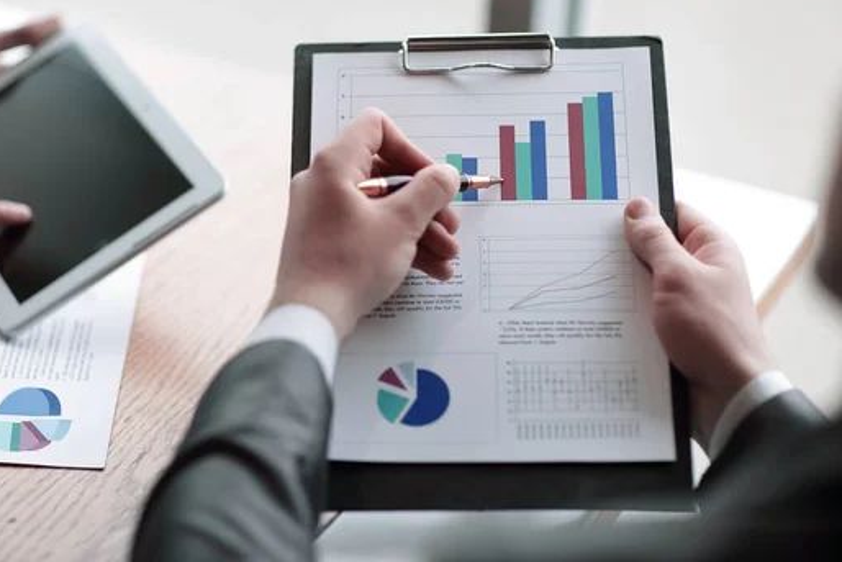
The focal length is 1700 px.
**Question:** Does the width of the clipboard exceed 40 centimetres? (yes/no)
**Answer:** No

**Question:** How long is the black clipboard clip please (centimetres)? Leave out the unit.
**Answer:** 10.1

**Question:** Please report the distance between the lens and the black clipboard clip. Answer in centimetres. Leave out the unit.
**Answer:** 112.0

